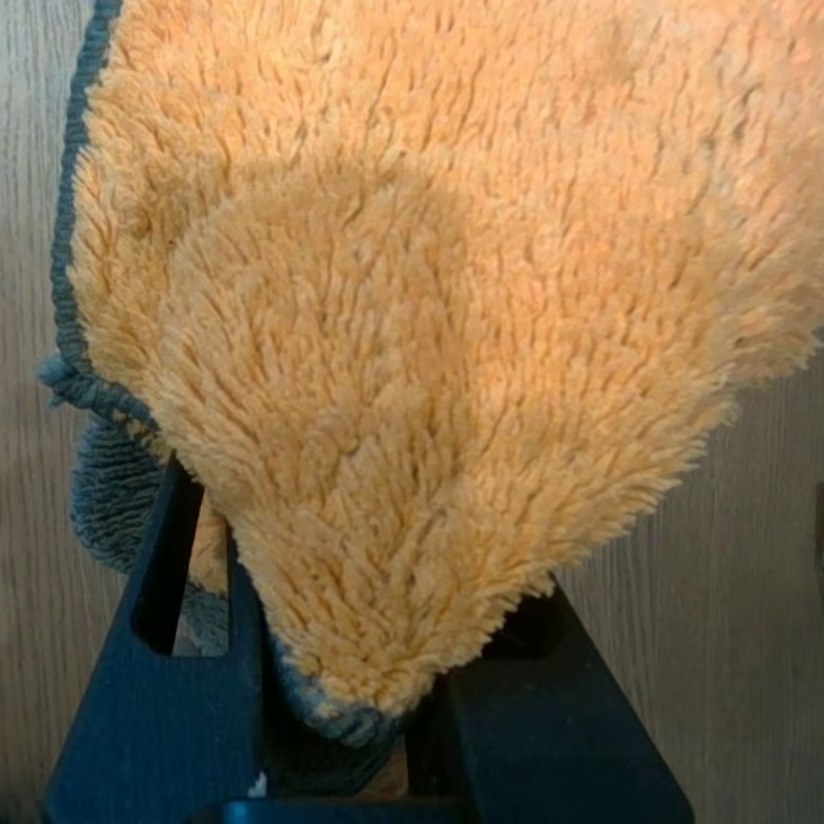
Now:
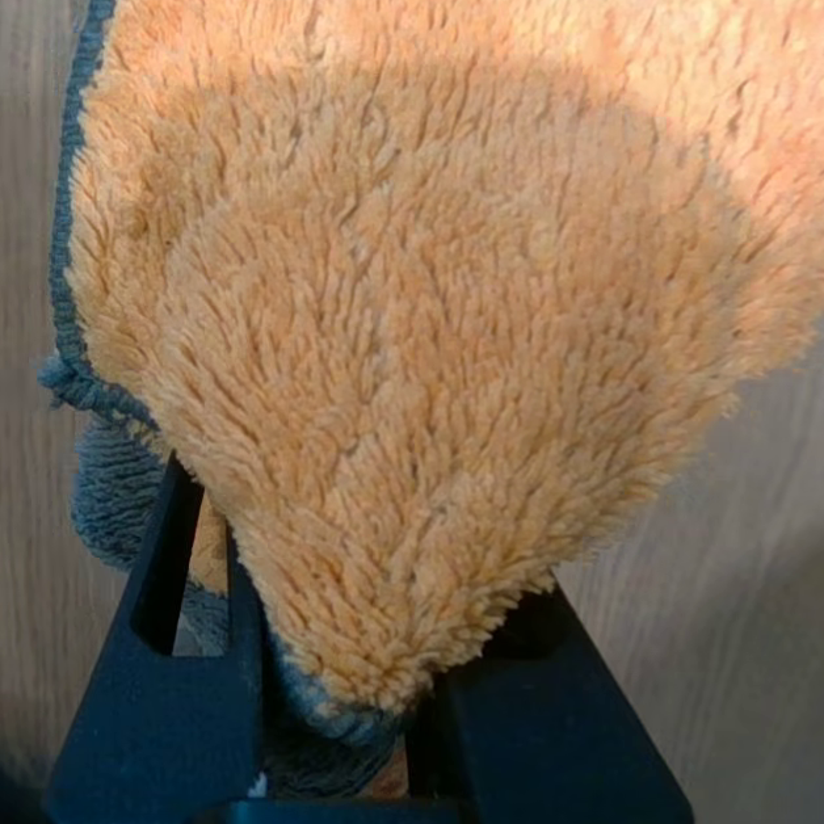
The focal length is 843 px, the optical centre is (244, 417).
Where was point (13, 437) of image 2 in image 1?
[12, 457]
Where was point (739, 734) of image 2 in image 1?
[684, 650]
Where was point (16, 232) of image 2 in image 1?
[11, 281]
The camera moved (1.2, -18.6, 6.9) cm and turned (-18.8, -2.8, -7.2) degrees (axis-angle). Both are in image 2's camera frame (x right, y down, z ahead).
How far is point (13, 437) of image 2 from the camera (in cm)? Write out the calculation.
In image 1: (12, 457)
Lens distortion: small
Corrected for the turn = (12, 457) rotated by (18.8, 2.8, 7.2) degrees = (61, 147)
Shift in y = 147 - 437 = -290 px
Pixels from centre = 147 - 417 = -270 px
Depth = (focal length × move down - pixels from centre × move ahead) / shift = (843 × (-18.6) - (-270) × 6.9) / (-290) = (-15679.8 - (-1863)) / (-290) = -13816.8 / (-290) = 47.6 cm
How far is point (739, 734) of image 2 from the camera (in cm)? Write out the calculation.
In image 1: (684, 650)
Lens distortion: too large to triangulate
Estimated depth ≈ 50.7 cm
